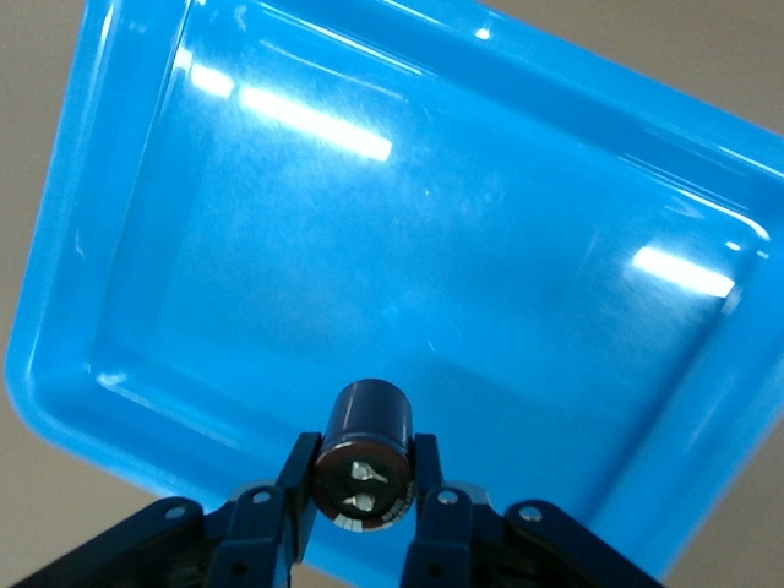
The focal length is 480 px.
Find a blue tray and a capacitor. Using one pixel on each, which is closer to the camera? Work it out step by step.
Blue tray: pixel (515, 245), depth ≈ 22.5 cm
Capacitor: pixel (364, 451), depth ≈ 13.5 cm
Comparison: 13.5 < 22.5
Answer: capacitor
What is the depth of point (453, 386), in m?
0.24
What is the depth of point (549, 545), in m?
0.10
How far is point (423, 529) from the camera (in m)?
0.10
